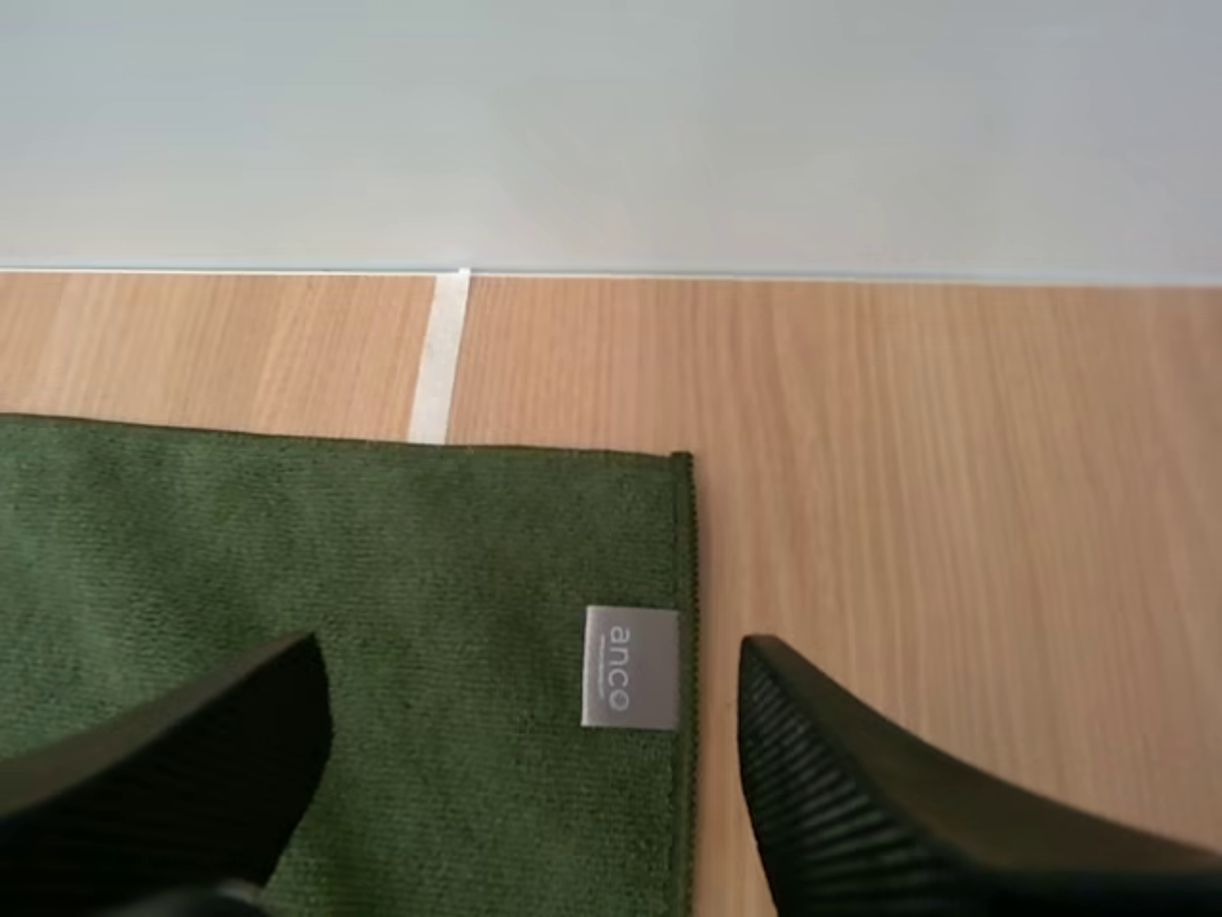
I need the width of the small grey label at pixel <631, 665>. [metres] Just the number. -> 0.026
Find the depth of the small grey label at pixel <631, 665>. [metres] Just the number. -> 0.201
